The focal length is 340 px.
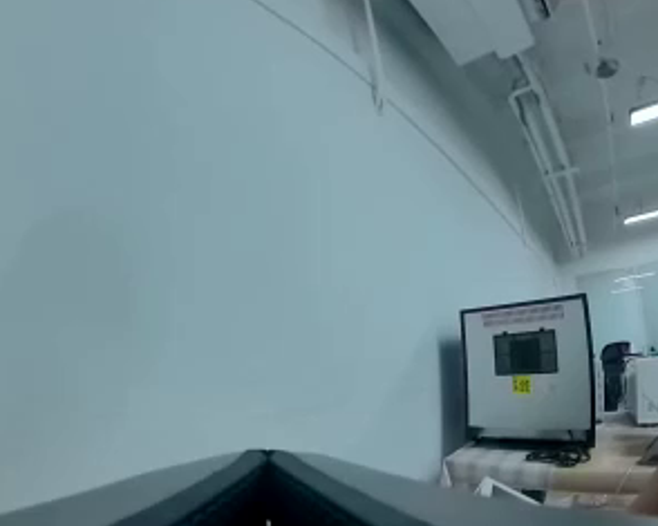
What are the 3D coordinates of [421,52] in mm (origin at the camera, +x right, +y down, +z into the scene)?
(686, -1471, 2196)

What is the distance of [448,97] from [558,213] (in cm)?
275.0

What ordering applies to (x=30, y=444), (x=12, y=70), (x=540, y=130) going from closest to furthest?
(x=30, y=444) → (x=12, y=70) → (x=540, y=130)

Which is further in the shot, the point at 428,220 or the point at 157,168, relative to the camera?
the point at 428,220

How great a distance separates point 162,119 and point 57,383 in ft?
1.689

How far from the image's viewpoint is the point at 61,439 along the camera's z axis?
34.2 centimetres

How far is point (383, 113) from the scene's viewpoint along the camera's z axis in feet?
4.446

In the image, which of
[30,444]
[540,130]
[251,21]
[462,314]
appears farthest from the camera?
[540,130]

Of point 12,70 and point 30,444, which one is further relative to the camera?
point 12,70

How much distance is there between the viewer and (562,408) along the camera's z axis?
91.1 cm

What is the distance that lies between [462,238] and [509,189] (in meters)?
2.030

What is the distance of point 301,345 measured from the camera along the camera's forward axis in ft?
2.398

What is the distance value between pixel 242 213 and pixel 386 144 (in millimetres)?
806

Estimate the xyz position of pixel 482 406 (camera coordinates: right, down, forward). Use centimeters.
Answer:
(53.2, 47.4, 106.8)

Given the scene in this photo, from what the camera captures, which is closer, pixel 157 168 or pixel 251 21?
pixel 157 168

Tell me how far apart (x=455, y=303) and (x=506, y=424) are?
580 millimetres

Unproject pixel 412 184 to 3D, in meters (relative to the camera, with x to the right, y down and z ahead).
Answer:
(0.347, -0.322, 1.387)

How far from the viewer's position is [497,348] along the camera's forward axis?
1081mm

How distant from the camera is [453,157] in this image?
1940 mm

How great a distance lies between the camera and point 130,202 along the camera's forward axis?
0.507 meters

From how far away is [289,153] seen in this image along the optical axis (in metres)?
0.849

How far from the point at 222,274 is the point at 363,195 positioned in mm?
594

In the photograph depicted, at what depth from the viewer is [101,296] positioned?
17.28 inches
